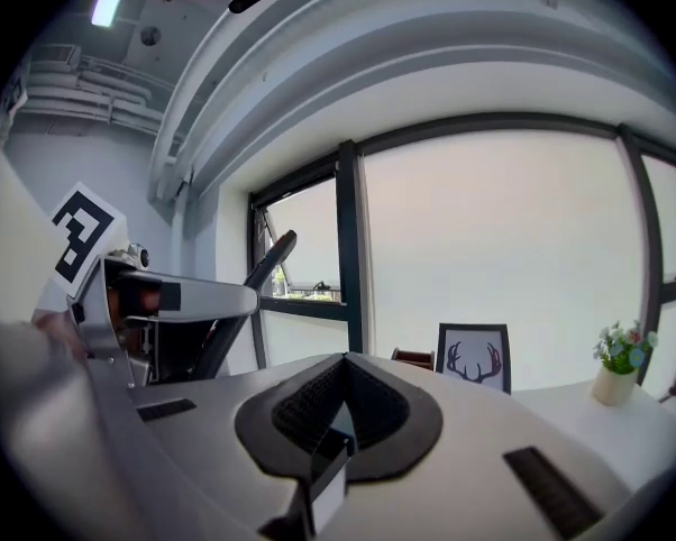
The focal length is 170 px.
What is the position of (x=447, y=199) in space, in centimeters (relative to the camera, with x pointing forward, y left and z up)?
(63.6, -48.1, 31.8)

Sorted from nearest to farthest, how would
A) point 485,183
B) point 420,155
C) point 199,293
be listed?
point 199,293
point 485,183
point 420,155

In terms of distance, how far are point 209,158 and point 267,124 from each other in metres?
0.63

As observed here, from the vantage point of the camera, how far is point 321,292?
122.5cm

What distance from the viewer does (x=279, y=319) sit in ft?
3.94

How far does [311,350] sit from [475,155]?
4.627ft

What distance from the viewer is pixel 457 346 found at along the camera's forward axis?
0.29m

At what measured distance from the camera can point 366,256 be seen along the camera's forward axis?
805 millimetres

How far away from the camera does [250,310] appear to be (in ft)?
0.43

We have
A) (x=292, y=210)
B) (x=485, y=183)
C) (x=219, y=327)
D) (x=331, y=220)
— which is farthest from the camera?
(x=292, y=210)

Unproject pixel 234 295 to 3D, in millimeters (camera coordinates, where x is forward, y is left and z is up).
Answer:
(121, 81, -20)

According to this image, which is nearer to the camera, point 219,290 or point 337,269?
point 219,290

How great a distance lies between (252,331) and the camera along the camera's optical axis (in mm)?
1256

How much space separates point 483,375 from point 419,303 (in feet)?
1.65

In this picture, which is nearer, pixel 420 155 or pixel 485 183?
pixel 485 183

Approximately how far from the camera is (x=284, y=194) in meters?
1.07

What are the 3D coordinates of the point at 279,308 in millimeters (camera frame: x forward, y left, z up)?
(1120, 405, -257)

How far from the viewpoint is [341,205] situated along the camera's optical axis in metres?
0.80

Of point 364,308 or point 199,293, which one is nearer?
point 199,293

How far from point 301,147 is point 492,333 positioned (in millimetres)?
1113

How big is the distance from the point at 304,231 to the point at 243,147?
0.74 metres

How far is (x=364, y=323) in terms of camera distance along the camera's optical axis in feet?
2.53

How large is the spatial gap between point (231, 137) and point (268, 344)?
1.56 m
